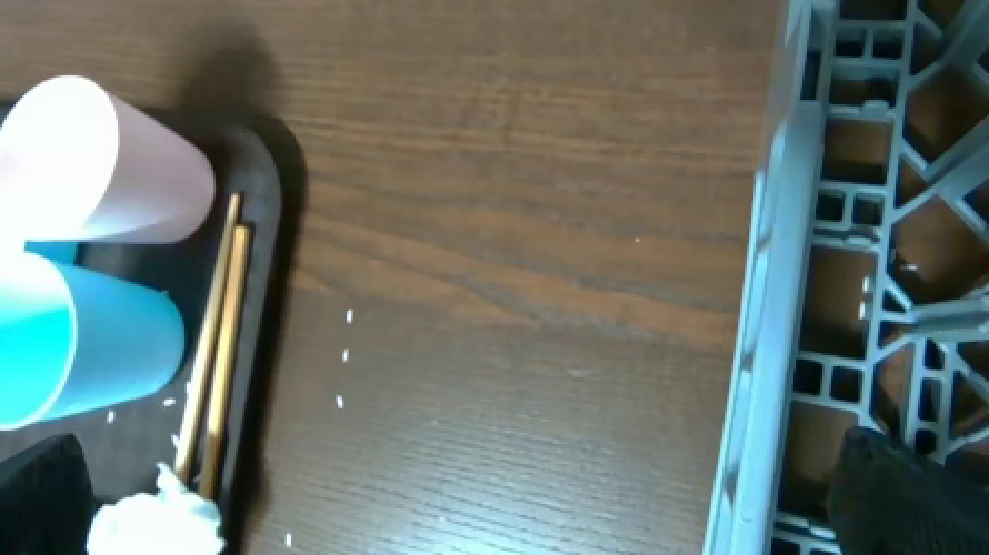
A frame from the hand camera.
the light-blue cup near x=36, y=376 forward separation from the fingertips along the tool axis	210 mm.
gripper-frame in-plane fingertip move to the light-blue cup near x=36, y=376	Left by 207 mm / down by 135 mm.
